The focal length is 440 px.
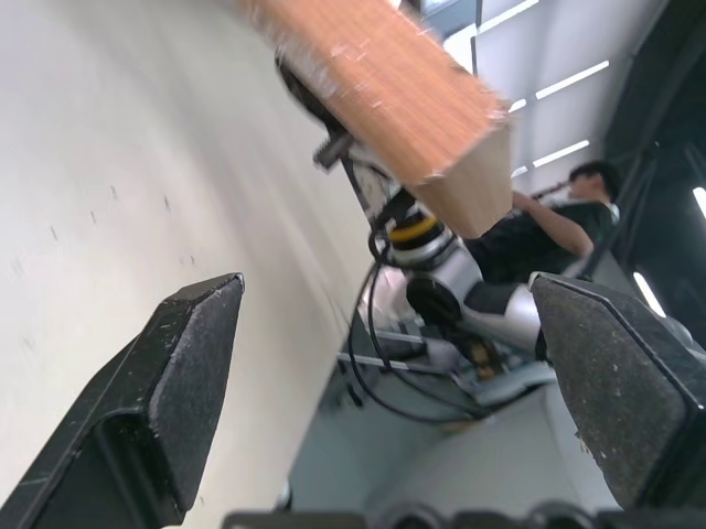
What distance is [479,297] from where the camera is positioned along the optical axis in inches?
15.58

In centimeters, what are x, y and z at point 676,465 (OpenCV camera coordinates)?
(4.6, 2.8, 6.1)

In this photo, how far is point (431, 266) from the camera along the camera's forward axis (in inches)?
15.26

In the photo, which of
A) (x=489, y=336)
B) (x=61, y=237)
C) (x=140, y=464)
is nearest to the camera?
(x=140, y=464)

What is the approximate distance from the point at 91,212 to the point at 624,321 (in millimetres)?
234

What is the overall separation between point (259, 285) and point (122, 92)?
16.2 centimetres

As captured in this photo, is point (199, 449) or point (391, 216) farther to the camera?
point (391, 216)

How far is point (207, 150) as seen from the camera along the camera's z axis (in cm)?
34.8

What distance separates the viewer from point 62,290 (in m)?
0.19

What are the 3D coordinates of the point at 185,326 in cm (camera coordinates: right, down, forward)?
(-2.8, 1.0, 7.2)

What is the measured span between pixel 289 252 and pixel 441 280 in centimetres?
14.4

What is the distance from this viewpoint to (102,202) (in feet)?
0.75

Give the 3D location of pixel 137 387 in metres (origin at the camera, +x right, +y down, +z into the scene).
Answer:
(-0.031, 0.017, 0.062)

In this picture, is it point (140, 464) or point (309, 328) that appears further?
point (309, 328)

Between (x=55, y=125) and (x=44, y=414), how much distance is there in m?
0.14

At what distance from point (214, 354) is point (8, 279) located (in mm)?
139

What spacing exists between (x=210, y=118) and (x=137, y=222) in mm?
162

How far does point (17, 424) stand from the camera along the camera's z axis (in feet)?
0.50

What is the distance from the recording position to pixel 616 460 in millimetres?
71

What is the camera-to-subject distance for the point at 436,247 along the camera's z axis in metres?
0.38

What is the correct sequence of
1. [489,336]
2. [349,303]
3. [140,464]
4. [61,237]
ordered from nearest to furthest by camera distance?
[140,464] → [61,237] → [489,336] → [349,303]

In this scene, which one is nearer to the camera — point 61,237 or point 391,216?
point 61,237

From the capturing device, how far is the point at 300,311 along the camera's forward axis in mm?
388
